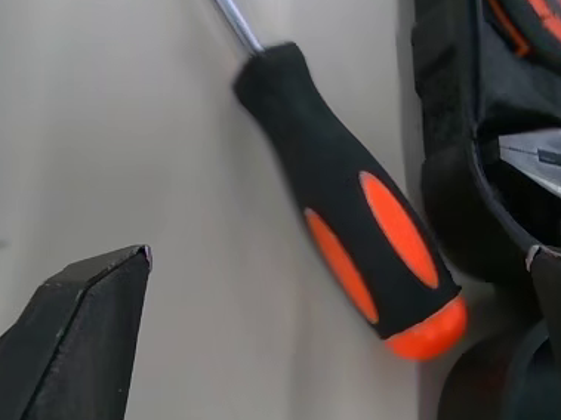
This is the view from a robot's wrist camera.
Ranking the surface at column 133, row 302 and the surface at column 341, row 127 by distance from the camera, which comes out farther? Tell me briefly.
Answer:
The surface at column 341, row 127 is more distant.
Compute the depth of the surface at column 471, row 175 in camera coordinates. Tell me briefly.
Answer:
Maybe 0.152 m.
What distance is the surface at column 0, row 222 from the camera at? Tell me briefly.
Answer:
Approximately 0.126 m.
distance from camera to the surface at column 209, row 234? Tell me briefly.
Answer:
I'd say 0.143 m.
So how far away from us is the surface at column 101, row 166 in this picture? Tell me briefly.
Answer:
Its depth is about 0.139 m.
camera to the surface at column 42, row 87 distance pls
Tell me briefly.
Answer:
About 0.140 m from the camera.
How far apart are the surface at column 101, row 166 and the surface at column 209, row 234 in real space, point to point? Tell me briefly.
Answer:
About 0.030 m, straight-line.
